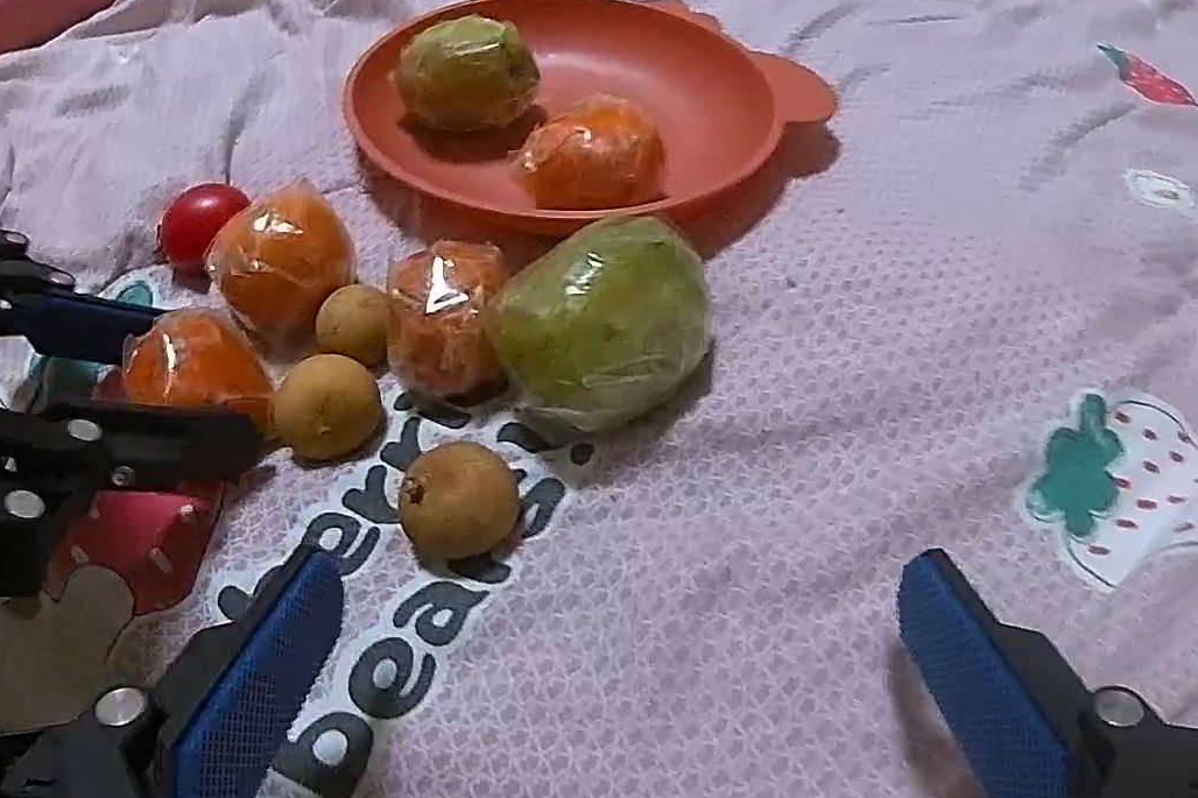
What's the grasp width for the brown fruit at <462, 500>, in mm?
26mm.
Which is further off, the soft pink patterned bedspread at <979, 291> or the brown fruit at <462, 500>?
The soft pink patterned bedspread.
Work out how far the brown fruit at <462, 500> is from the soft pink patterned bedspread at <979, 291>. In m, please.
0.143m.
